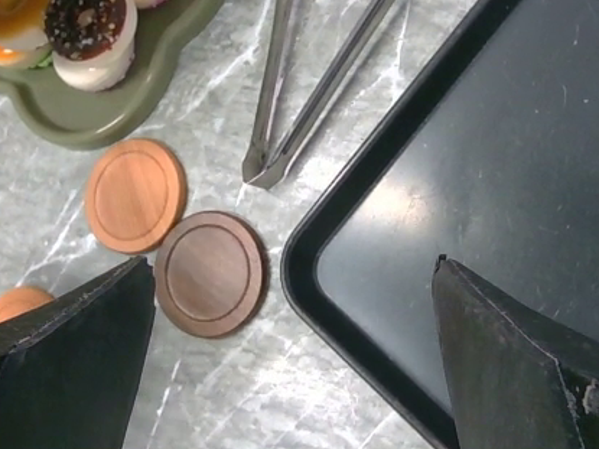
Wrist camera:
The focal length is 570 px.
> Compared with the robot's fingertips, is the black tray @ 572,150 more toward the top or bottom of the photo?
top
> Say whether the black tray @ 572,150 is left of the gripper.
nope
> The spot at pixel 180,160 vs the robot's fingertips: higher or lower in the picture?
higher
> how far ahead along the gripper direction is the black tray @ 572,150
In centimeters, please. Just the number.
15.9
